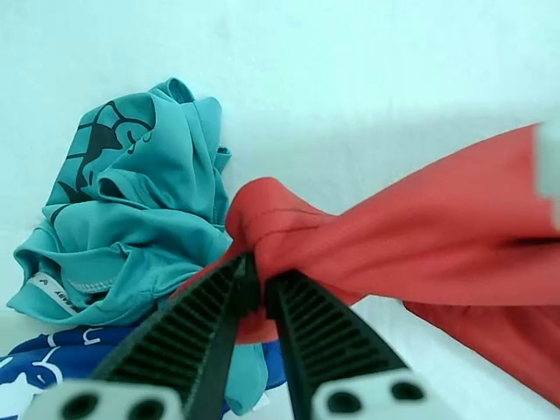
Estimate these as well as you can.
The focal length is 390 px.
So how far is the point at (101,261) from the blue shirt located at (35,377)? Round it. Tell me briefly.
Answer: They're about 9 centimetres apart.
So how far is the crumpled teal shirt located at (132,210) from the point at (87,182)? Round it. Tell me briefly.
Answer: They're about 5 centimetres apart.
So how far is the point at (338,330) from the point at (22,209)? Round it. Tell me briefly.
Answer: They're about 33 centimetres apart.
